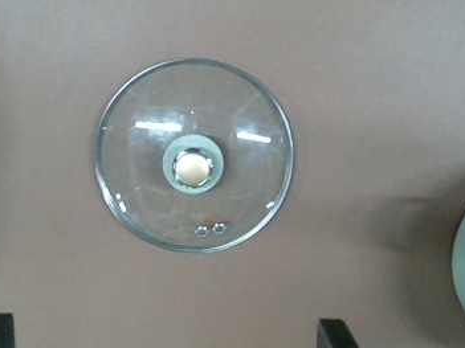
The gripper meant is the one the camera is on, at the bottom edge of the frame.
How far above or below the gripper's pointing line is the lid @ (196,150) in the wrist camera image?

up: 28 millimetres

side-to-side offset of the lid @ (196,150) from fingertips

right: 7 millimetres

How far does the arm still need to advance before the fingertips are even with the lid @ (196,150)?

approximately 419 millimetres

